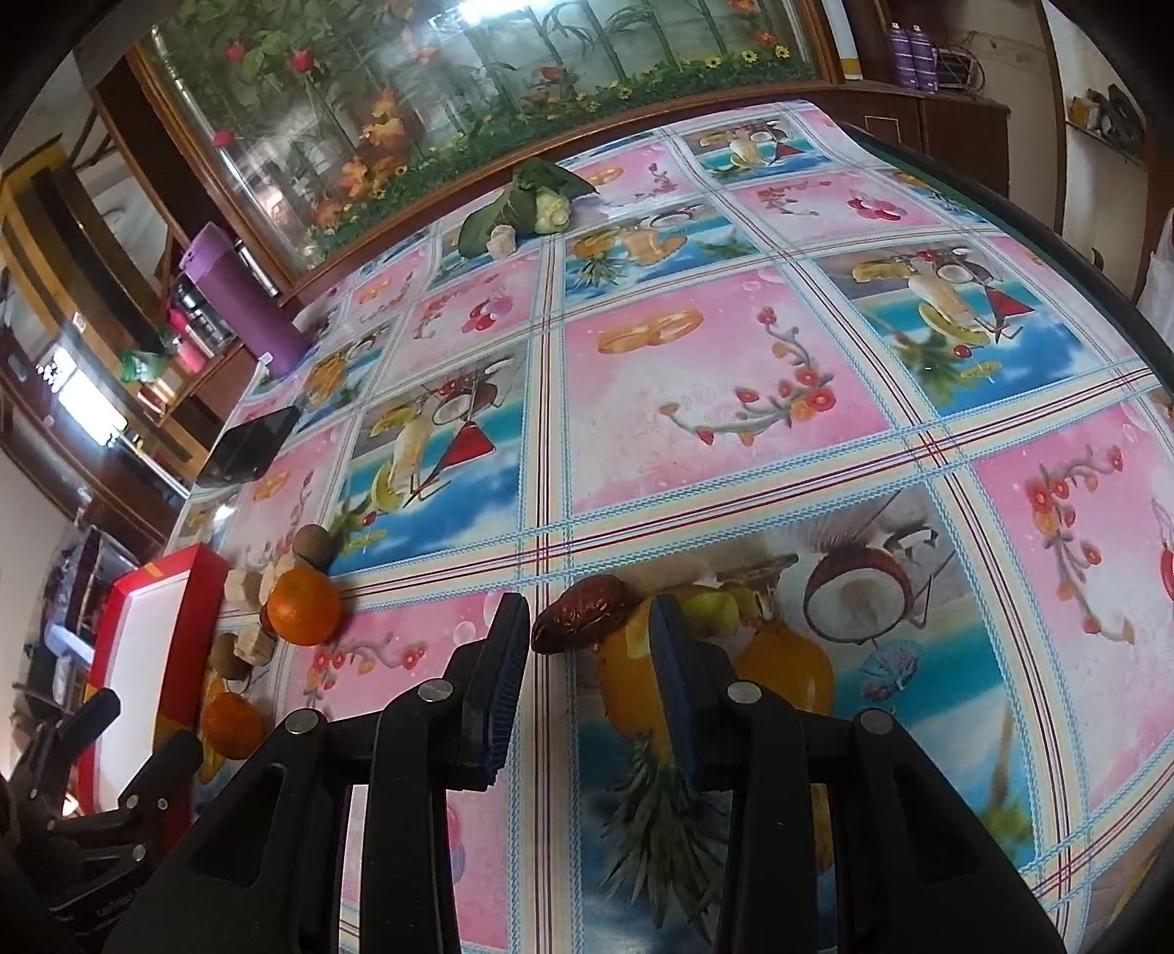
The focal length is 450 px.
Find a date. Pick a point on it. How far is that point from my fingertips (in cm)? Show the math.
Where the fingertips would meet: pixel (587, 614), depth ≈ 12.9 cm
Date: pixel (580, 613), depth ≈ 12.4 cm
Forward = object depth - fingertip depth = 12.4 - 12.9 = -0.5 cm
Right of the fingertips ≈ -0.2 cm
Down from the fingertips ≈ -0.1 cm
Total distance = √(forward² + right² + down²) = √((-0.5)² + (-0.2)² + (-0.1)²) = 0.5 cm
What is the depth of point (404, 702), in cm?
7.2
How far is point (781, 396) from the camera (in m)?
0.159
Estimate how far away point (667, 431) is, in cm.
17.0
